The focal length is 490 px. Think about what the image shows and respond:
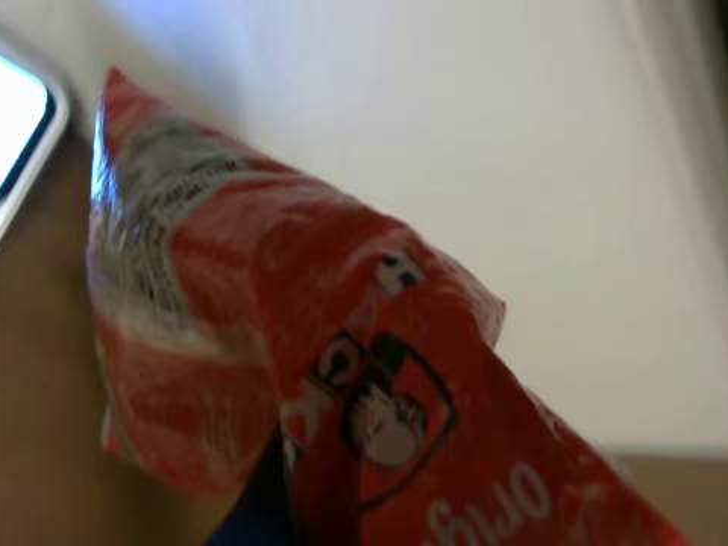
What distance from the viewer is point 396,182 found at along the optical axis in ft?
1.173

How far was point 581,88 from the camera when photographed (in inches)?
10.91

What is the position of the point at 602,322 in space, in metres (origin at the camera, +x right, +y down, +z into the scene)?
(0.222, 0.046, 0.475)

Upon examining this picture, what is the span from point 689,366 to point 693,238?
0.214 m

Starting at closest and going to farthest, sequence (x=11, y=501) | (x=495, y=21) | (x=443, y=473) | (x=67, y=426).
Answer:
(x=443, y=473) → (x=495, y=21) → (x=11, y=501) → (x=67, y=426)

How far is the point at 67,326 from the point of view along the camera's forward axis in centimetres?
33.7

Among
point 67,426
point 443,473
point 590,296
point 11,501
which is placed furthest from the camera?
point 590,296

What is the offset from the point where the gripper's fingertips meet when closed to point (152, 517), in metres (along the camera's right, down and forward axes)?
(-0.153, 0.150, 0.264)

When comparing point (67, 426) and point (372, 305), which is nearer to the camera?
point (372, 305)

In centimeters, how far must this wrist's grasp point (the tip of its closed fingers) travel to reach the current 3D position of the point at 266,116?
27.6

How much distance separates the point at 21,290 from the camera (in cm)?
31.8

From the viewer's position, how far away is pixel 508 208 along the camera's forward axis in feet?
1.196

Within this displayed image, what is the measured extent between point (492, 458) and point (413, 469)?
0.010 meters

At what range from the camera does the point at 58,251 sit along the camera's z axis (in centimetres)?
34.1

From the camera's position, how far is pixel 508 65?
0.270m

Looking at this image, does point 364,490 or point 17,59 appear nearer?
point 364,490

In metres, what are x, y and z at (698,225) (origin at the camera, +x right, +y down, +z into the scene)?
(0.238, -0.034, 0.366)

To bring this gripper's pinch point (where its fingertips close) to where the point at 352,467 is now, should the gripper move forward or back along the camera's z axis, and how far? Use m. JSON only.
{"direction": "back", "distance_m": 0.023}

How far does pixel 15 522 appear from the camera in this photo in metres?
0.293

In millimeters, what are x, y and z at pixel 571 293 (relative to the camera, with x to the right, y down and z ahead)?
(179, 18, 441)

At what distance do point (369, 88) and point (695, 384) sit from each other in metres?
0.501

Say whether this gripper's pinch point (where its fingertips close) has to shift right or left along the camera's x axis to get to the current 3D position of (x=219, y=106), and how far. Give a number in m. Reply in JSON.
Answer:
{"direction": "left", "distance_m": 0.091}

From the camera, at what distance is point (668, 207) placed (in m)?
0.352

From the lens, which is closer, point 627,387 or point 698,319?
point 698,319

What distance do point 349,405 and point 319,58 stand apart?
25.7 cm

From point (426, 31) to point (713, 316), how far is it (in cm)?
37.7

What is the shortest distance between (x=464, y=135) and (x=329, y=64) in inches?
3.74
